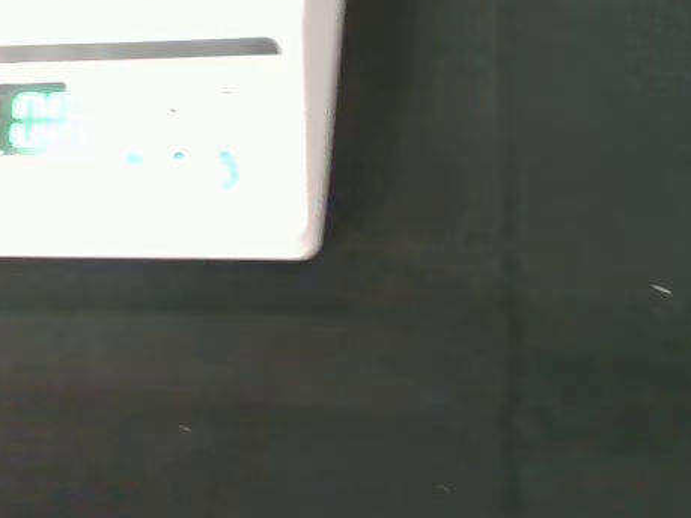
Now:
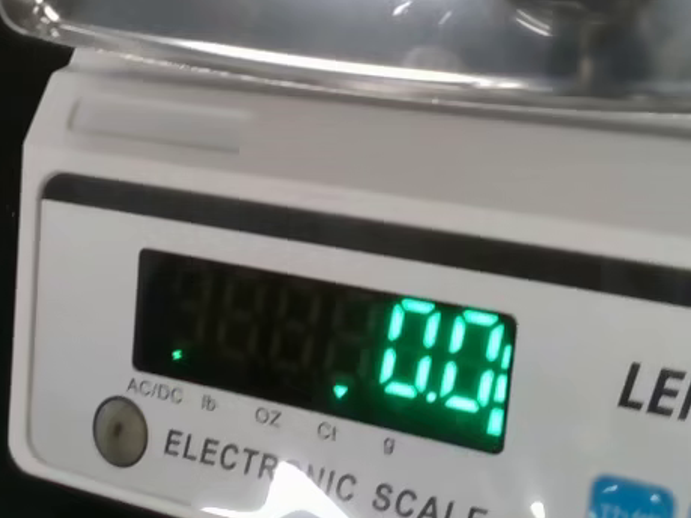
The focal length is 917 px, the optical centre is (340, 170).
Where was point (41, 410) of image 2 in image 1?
out of view
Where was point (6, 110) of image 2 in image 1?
out of view
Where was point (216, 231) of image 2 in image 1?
out of view
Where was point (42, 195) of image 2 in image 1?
out of view
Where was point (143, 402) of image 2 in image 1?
out of view
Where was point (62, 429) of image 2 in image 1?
out of view
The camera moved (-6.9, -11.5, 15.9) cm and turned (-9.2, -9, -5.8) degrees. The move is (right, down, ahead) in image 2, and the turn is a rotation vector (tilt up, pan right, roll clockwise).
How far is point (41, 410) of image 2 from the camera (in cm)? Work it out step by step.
Match in image 1: out of view, so can't triangulate
Depth by eye ~ 19.9 cm
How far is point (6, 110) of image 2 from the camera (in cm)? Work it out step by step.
Match in image 1: out of view, so can't triangulate
Depth by eye ~ 25.8 cm
